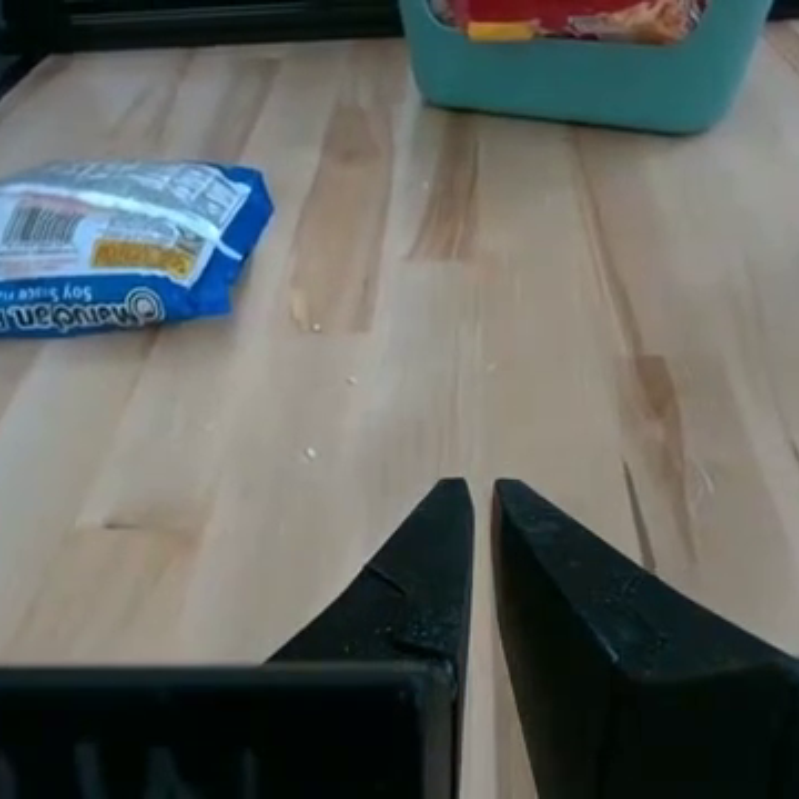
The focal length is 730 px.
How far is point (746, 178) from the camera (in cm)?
35.2
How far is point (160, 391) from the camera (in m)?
0.27
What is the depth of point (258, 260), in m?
0.33
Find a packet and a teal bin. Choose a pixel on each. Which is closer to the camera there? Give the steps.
Packet: pixel (89, 245), depth: about 28.3 cm
Teal bin: pixel (646, 87), depth: about 36.5 cm
Compare the depths: 28.3 < 36.5
Closer: packet
